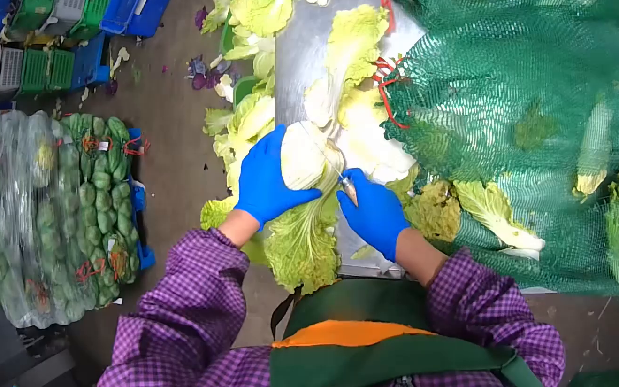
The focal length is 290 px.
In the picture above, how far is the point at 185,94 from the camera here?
1501 mm

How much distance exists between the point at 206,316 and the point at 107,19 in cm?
200.5

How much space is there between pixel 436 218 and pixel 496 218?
0.355ft

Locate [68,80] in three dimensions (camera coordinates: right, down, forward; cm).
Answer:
(-209.0, -96.9, 168.3)

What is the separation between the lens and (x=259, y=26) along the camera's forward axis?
499 mm

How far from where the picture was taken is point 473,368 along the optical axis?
0.169m

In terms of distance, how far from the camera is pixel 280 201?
43.1 cm

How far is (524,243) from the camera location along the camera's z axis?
0.385 m

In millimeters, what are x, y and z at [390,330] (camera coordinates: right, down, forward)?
(73, 125, 235)

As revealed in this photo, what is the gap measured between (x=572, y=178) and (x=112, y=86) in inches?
99.98

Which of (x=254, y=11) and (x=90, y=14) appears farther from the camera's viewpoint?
(x=90, y=14)

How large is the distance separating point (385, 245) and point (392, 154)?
0.167 m

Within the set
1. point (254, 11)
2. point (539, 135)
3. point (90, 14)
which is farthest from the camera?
point (90, 14)

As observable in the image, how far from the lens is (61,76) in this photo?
5.232 feet

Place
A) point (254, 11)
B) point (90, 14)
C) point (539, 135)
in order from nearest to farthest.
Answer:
point (539, 135) → point (254, 11) → point (90, 14)

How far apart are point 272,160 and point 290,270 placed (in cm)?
20.5

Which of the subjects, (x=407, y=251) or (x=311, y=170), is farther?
(x=311, y=170)

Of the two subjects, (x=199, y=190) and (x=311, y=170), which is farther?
(x=199, y=190)

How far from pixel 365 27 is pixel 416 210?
31.8 centimetres

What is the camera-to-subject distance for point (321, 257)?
1.709ft

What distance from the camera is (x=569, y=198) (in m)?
0.352

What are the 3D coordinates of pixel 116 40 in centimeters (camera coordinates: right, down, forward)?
(-153.6, -120.0, 165.5)

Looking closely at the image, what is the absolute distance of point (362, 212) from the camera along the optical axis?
1.288 ft
